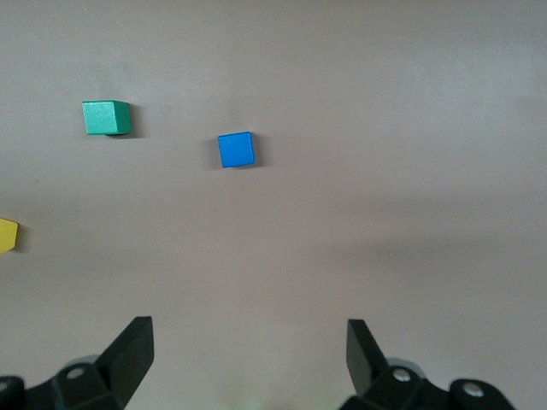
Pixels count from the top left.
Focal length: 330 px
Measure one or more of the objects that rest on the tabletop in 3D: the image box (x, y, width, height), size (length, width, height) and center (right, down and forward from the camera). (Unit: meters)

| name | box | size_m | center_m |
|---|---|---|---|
| green cube | [82, 100, 50, 35] | [0.055, 0.048, 0.049] | [-0.256, -0.137, 0.519] |

